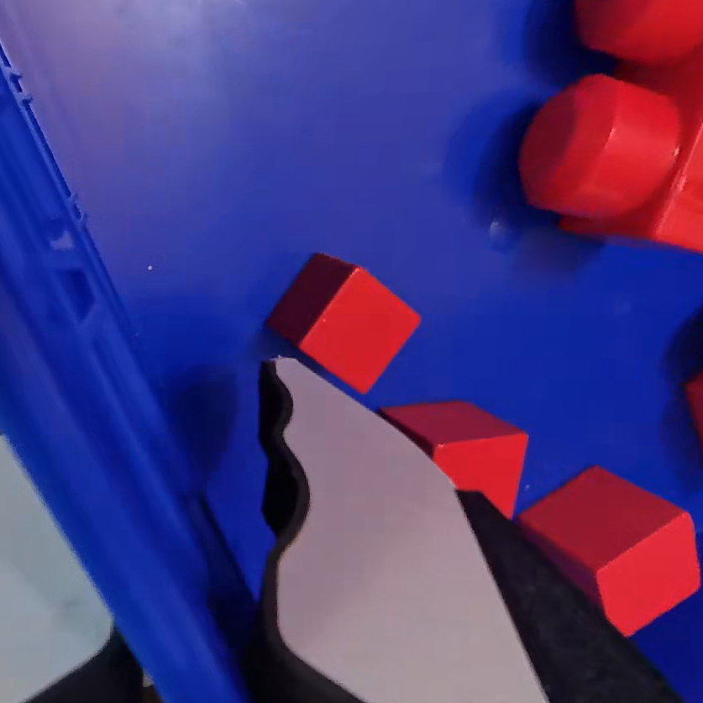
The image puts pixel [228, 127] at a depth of 14.1 cm.
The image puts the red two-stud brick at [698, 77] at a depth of 15.4 cm.
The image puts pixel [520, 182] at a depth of 17.7 cm.
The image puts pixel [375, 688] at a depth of 6.6 cm.
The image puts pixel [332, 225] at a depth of 15.7 cm.
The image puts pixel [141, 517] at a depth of 6.4 cm.
